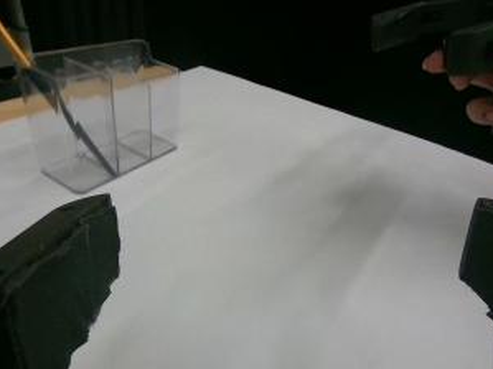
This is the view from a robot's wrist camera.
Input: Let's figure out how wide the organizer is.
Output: 12.9 centimeters
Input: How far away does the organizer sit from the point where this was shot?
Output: 28.2 centimeters
